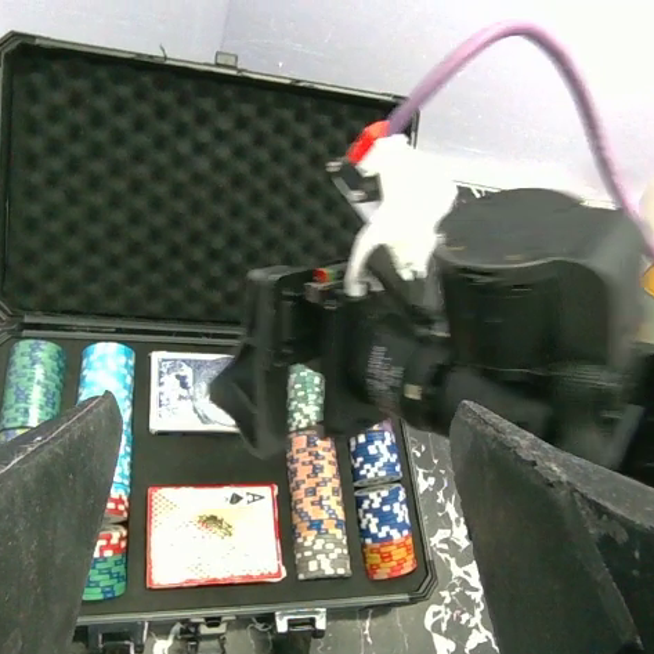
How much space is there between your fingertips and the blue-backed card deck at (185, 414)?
12.2 inches
